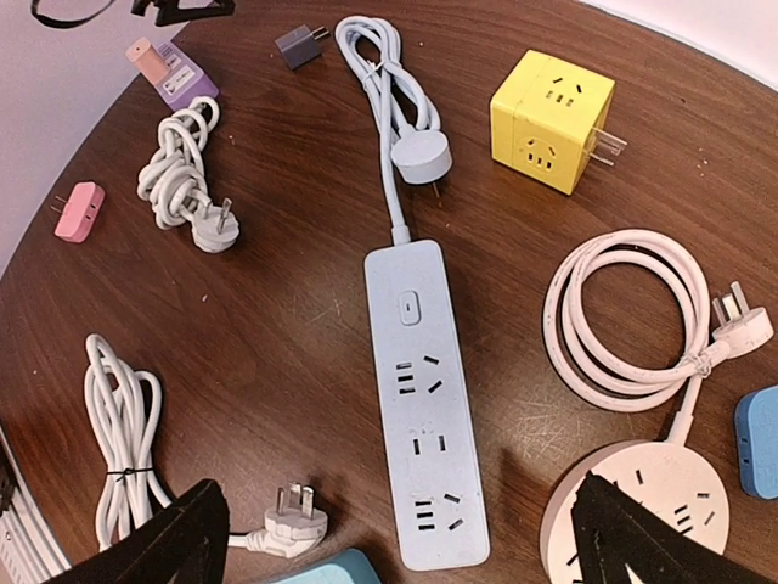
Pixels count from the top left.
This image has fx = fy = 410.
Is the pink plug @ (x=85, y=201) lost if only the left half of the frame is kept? no
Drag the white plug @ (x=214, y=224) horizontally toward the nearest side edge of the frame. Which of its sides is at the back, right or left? right
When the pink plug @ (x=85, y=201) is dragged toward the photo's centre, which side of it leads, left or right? right
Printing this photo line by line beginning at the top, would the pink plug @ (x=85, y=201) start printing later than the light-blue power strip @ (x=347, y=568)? no
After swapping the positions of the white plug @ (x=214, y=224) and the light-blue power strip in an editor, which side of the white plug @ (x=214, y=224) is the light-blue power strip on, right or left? left
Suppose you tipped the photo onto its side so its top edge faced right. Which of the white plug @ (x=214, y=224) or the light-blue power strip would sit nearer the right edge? the white plug
